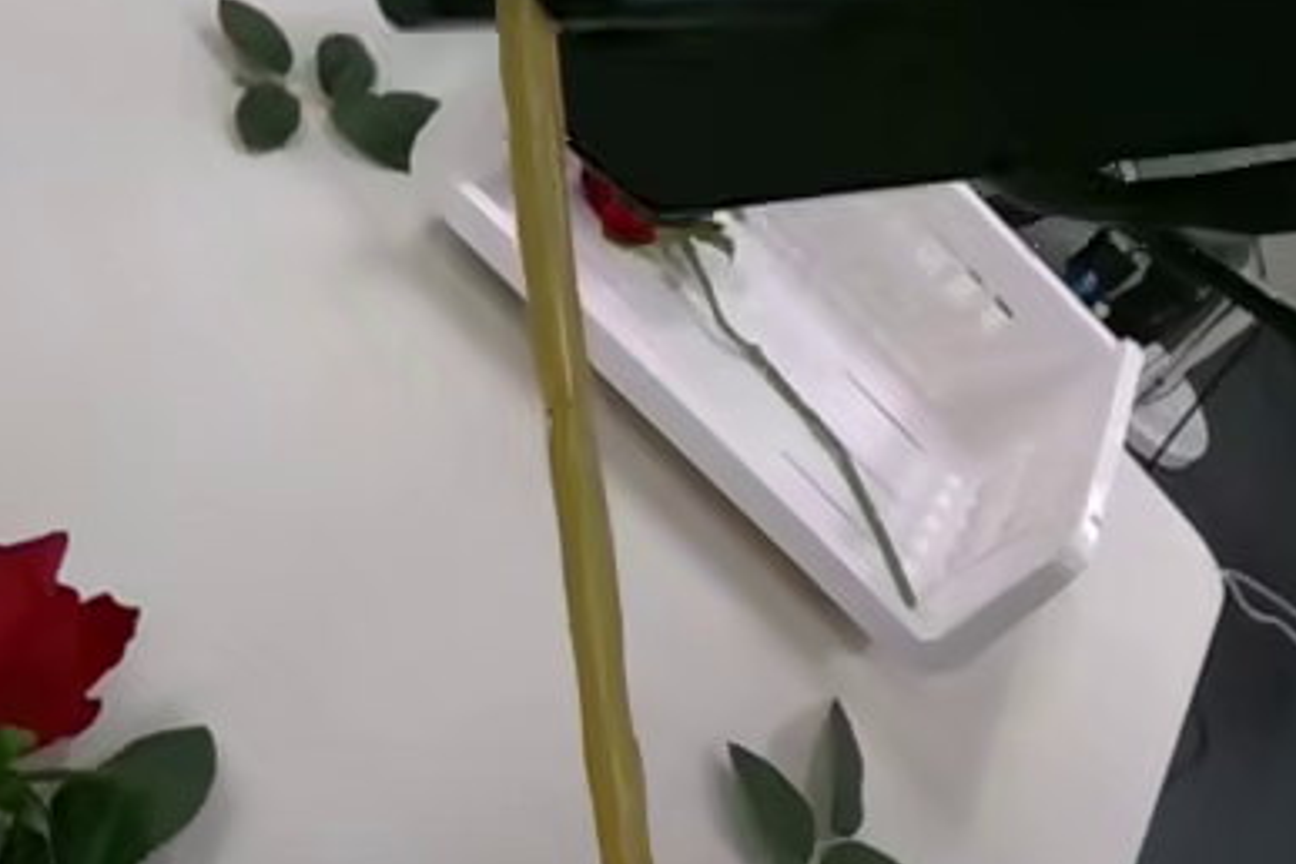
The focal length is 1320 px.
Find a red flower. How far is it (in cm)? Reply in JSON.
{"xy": [28, 651], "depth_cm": 34.6}
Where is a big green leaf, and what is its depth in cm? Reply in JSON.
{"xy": [98, 828], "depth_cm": 37.0}
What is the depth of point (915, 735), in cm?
65.9
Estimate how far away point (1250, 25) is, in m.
0.10
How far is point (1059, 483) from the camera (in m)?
0.72
